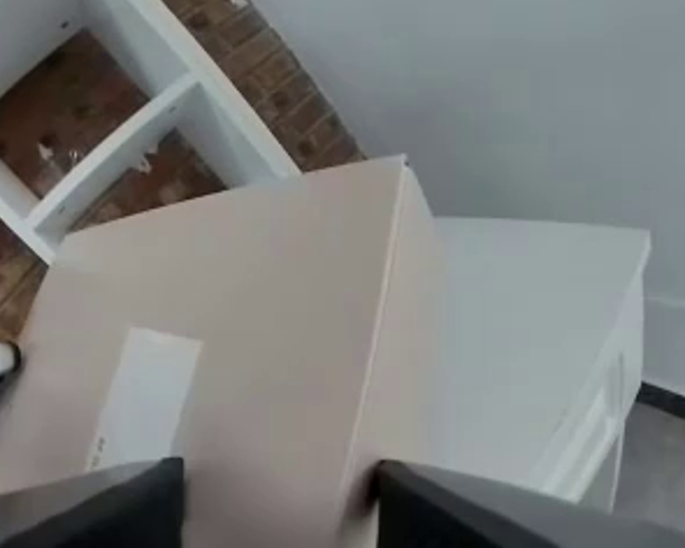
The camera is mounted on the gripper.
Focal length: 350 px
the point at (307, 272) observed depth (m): 0.103
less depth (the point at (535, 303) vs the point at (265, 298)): point at (265, 298)
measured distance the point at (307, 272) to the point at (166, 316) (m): 0.055
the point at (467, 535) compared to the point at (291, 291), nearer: point at (467, 535)
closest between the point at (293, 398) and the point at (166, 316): point at (293, 398)
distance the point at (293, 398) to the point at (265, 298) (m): 0.031
